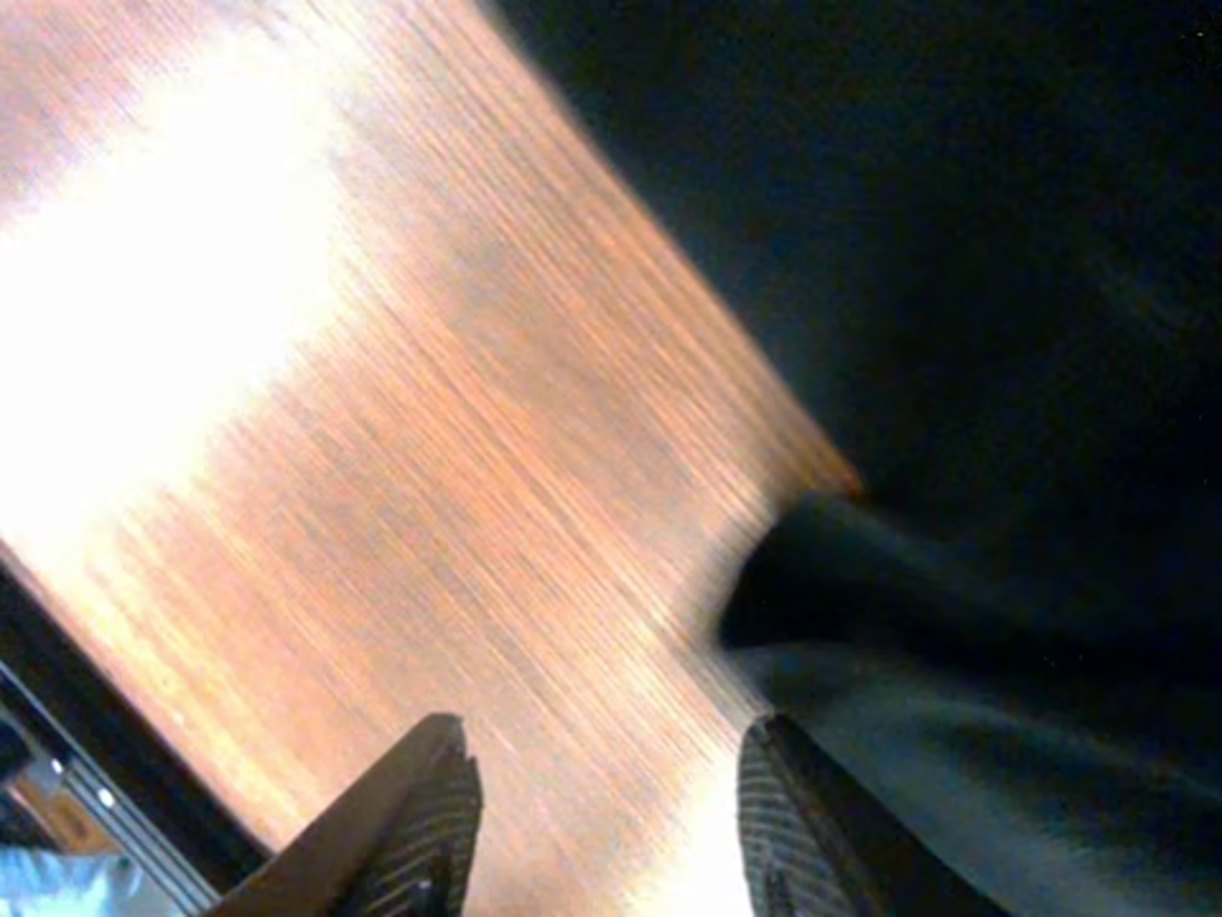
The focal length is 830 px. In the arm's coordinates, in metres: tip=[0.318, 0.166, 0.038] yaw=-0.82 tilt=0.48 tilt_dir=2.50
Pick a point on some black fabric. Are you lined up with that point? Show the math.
Black fabric: at (1045, 217)
Going straight down, the gripper lands at: (744, 541)
Error right in the image ≈ 0.031 m
Error up in the image ≈ 0.056 m
Image right, in the arm's axes = (cos(yaw), sin(yaw)) = (cos(-0.82), sin(-0.82)) = (0.682, -0.731)
Image up, in the arm's axes = (-sin(yaw), cos(yaw)) = (0.731, 0.682)
Move = error right × image right + error up × image up = 0.031 × (0.682, -0.731) + 0.056 × (0.731, 0.682) = (0.062, 0.016) m
New position = tip + move = (0.318, 0.166) + (0.062, 0.016) = (0.380, 0.182) m
Length of the move = √(0.062² + 0.016²) = 0.064 m
Lined up (within 0.02 m)? 0.064 ≥ 0.02, so no
